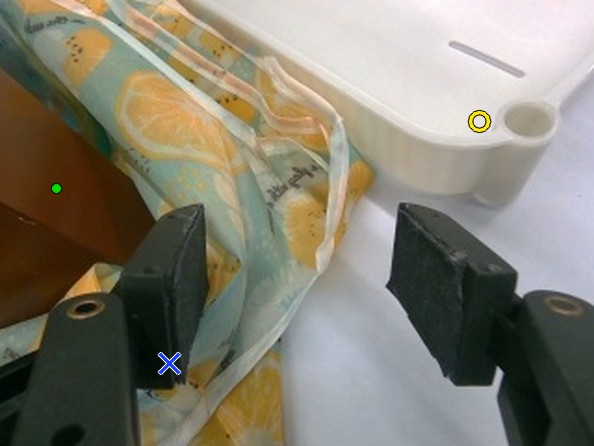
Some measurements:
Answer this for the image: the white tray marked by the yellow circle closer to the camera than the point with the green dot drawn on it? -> no
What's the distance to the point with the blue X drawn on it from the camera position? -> ~2.8 in
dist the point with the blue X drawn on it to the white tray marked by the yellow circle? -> ~5.8 in
